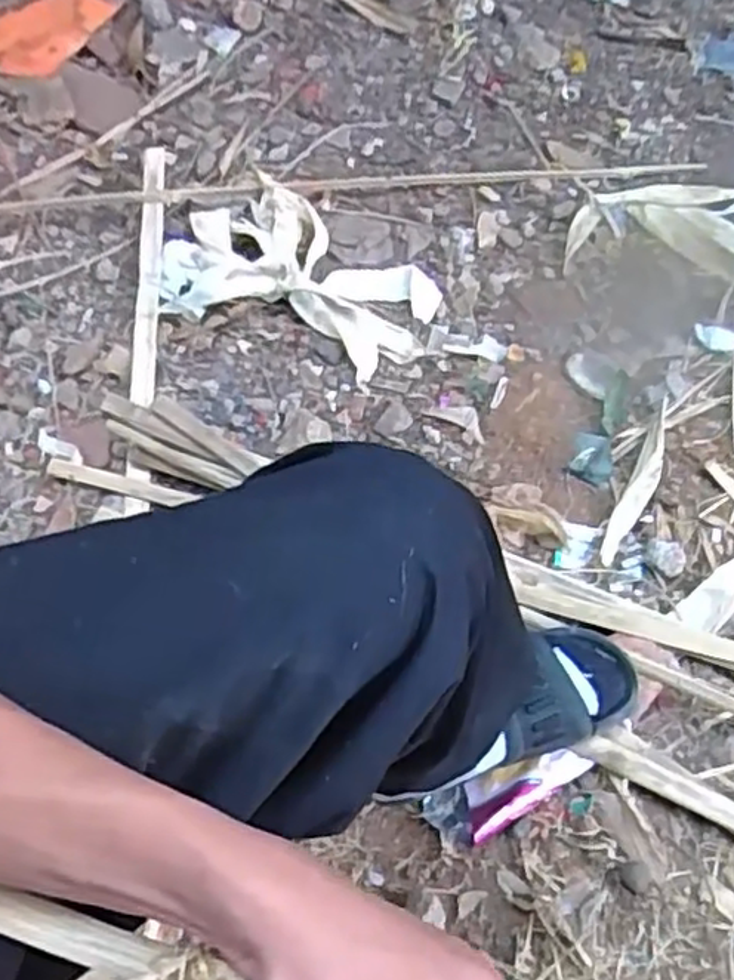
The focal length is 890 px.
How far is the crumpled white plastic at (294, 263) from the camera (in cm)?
102.5
